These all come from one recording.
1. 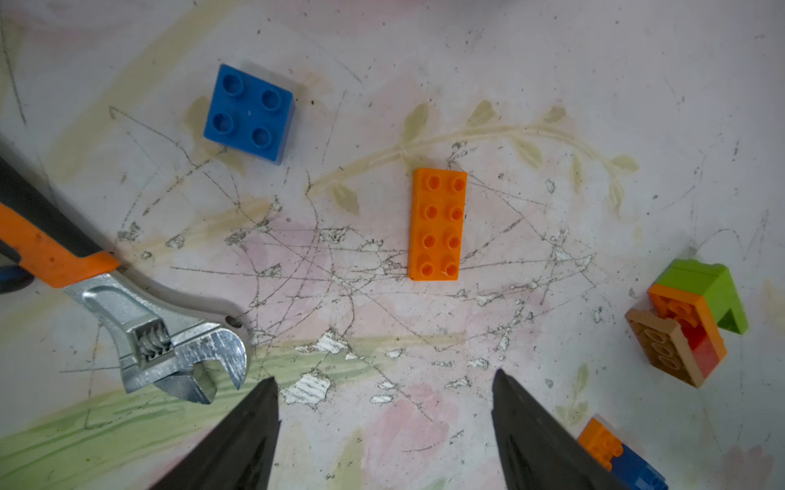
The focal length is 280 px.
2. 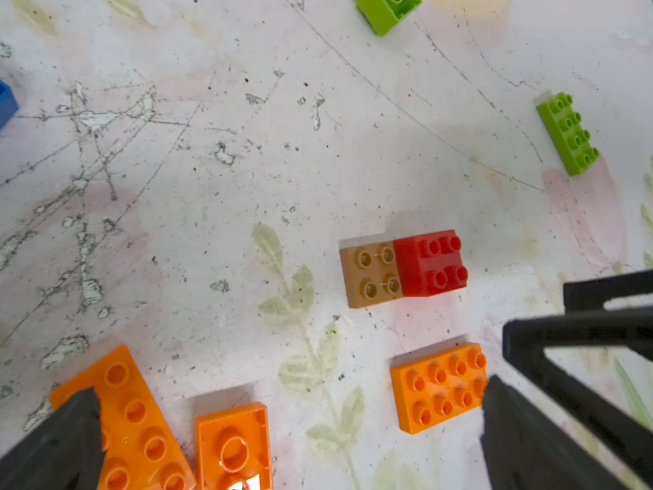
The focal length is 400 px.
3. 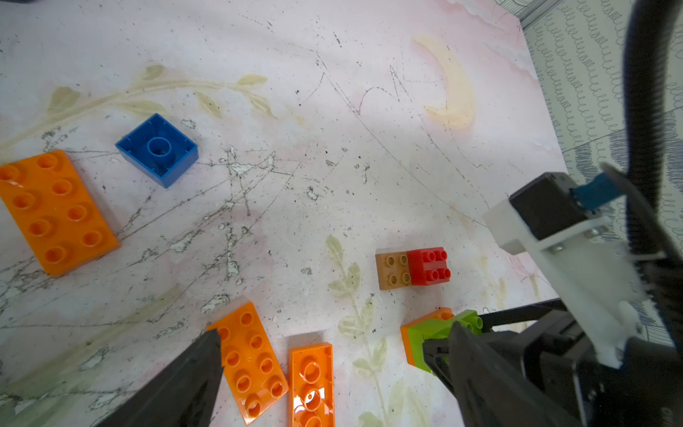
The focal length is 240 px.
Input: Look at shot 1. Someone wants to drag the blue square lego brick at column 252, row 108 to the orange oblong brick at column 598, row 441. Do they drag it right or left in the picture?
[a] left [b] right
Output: [b] right
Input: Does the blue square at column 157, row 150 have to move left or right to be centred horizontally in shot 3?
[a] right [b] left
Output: [a] right
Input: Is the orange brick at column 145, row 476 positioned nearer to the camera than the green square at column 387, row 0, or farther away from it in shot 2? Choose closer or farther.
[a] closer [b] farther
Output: [a] closer
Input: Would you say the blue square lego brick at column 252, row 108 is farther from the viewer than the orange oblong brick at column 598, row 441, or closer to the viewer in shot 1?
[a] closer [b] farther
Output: [a] closer
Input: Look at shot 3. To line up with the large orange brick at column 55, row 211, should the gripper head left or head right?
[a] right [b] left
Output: [b] left
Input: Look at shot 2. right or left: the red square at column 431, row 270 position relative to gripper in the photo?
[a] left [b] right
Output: [b] right
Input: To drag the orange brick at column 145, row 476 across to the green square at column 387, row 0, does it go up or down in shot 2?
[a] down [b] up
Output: [b] up
